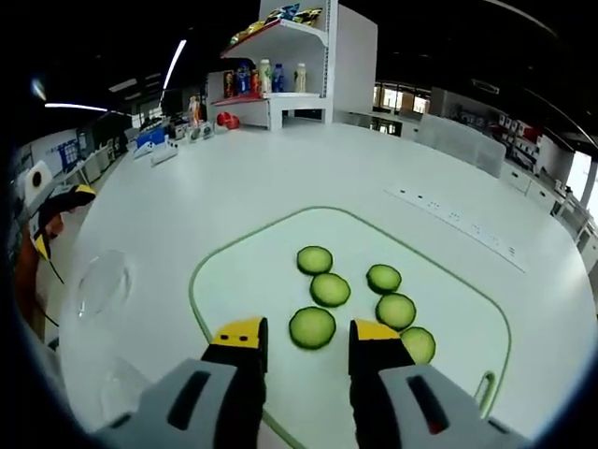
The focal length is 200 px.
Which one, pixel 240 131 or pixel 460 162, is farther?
pixel 240 131

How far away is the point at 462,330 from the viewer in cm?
11.4

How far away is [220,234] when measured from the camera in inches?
8.57

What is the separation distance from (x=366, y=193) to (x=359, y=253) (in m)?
0.147

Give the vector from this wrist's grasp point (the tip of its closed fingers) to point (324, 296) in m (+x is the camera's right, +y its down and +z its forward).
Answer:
(-0.001, 0.000, 0.019)

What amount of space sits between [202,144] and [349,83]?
96.76 inches

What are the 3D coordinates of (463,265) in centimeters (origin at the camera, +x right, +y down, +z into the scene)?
(18.2, 4.8, 18.0)

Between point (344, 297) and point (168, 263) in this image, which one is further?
point (168, 263)

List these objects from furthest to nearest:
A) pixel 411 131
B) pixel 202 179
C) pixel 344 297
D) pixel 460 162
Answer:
pixel 411 131
pixel 460 162
pixel 202 179
pixel 344 297

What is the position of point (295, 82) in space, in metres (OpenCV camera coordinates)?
(-0.081, -0.746, 0.835)

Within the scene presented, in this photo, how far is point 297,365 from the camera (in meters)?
0.106

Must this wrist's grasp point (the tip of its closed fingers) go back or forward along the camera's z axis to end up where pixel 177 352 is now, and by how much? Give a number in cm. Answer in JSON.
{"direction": "back", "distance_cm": 2.5}

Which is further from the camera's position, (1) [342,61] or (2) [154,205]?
(1) [342,61]

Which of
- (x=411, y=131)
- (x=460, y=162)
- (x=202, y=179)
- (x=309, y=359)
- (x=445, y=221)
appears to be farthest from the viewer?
(x=411, y=131)

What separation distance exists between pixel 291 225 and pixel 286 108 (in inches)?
29.00

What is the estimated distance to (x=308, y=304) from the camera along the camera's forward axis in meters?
0.144

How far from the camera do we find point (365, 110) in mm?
2635

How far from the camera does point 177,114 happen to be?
14.910 feet

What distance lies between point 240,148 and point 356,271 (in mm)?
511

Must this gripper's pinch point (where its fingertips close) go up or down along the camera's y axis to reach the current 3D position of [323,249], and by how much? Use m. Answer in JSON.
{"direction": "up", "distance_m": 0.032}

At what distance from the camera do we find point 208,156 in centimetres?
47.7

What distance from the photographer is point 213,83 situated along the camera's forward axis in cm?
472.1

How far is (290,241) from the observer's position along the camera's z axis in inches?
8.01

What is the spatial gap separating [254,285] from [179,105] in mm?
7131

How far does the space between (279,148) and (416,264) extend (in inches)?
18.13

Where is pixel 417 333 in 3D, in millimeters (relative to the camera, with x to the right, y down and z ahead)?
(79, 80, 115)

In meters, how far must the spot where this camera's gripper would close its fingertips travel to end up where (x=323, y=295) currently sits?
0.020
